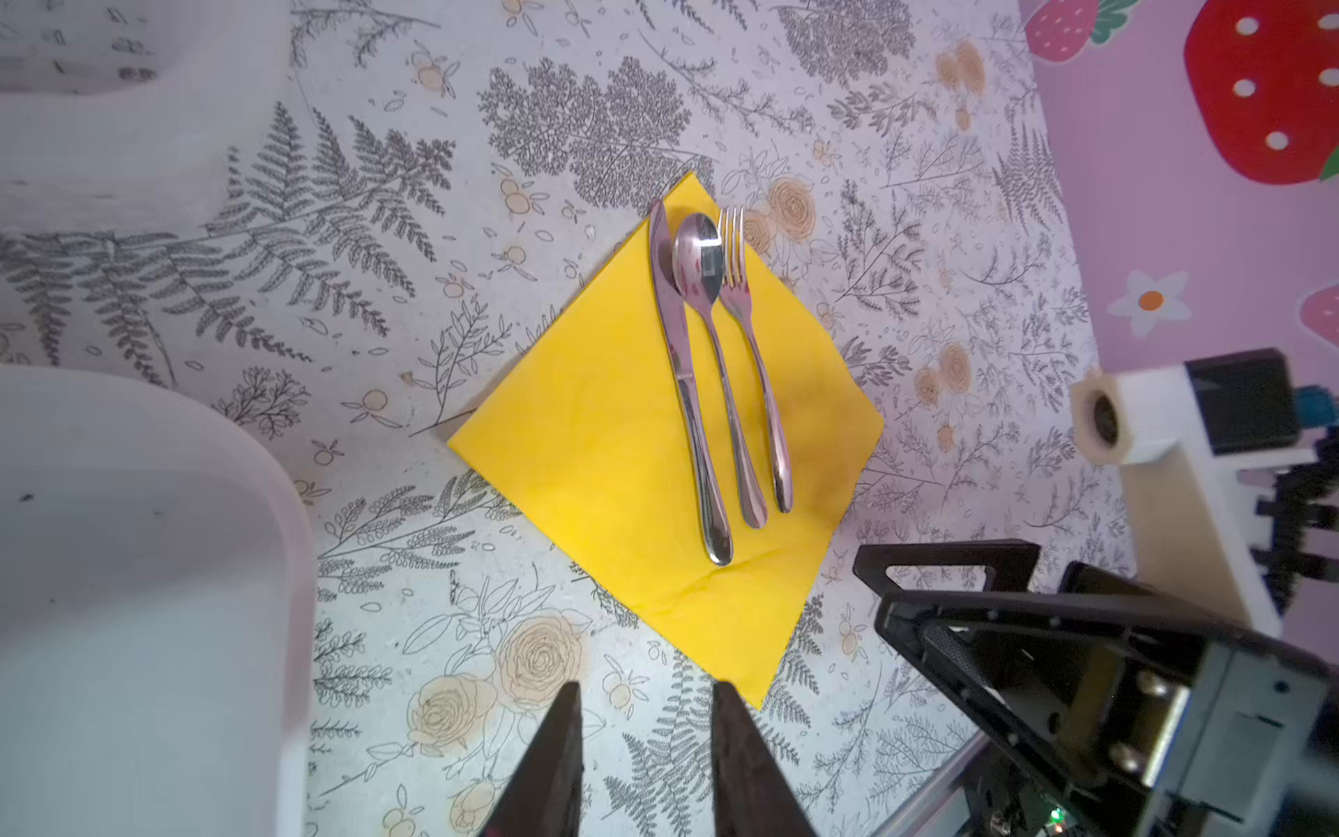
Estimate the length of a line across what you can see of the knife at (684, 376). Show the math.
Actual size ≈ 18.4 cm
Endpoints: (652, 210), (722, 565)
Size in the image = √((722 - 652)² + (565 - 210)²) = 362 px
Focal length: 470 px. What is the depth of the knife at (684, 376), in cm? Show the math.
Depth = focal length · actual size / size in the image = 470 · 18.4 / 362 = 23.9 cm
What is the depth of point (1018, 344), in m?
0.41
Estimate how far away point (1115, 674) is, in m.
0.14
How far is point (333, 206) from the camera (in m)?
0.19
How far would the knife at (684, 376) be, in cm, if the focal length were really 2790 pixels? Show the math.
Depth = focal length · actual size / size in the image = 2790 · 18.4 / 362 = 141.8 cm
